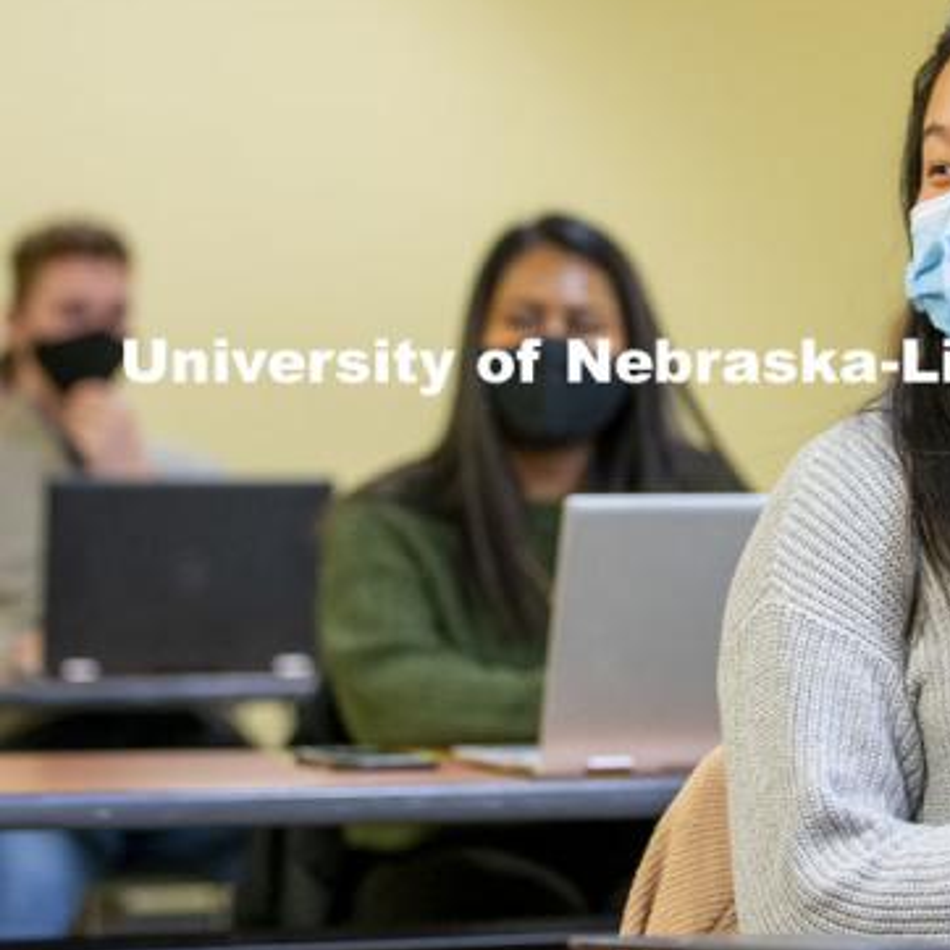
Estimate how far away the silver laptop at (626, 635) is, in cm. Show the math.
Endpoints: (456, 757), (762, 497)
Real span ≈ 40.0 cm
Span in the image = √((762 - 456)² + (757 - 497)²) = 402 px
Focal length ≈ 2840 px
Depth = focal length × real span / span in the image = 2840 × 40.0 / 402 = 282.6 cm
